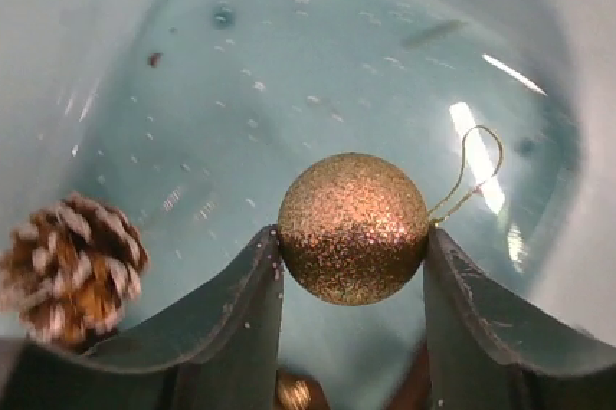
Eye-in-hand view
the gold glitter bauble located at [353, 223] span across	3.6cm.
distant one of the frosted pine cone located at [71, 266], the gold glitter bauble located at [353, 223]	The frosted pine cone.
